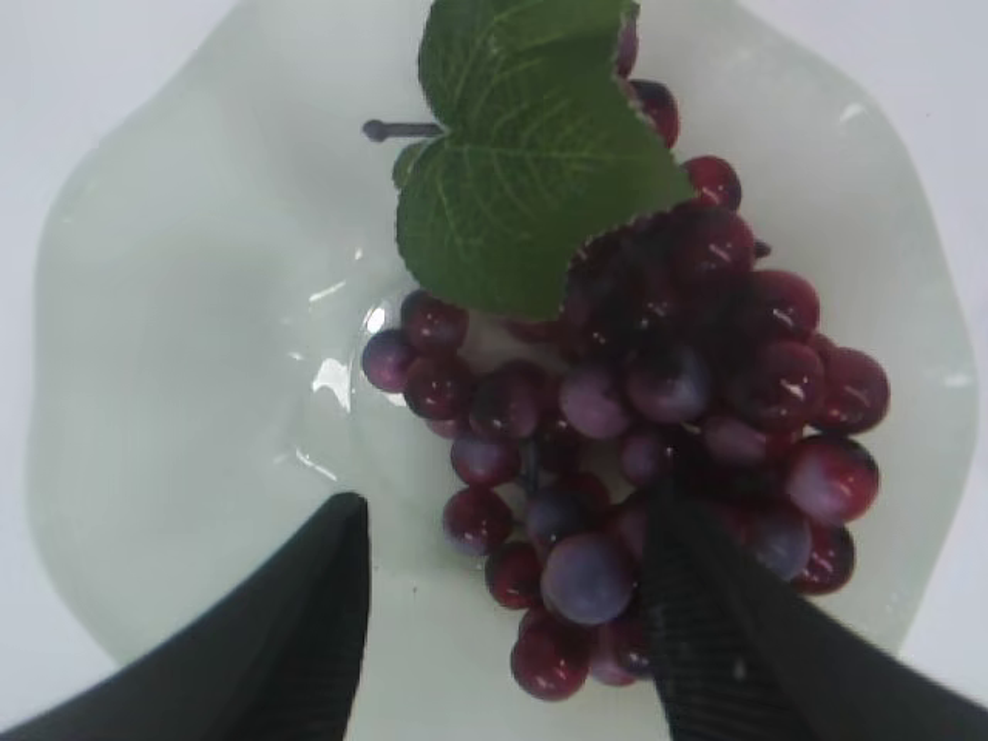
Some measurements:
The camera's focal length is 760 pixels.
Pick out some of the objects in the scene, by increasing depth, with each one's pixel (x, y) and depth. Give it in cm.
1. red grape bunch: [703, 368]; 15.9 cm
2. white bowl: [213, 278]; 19.8 cm

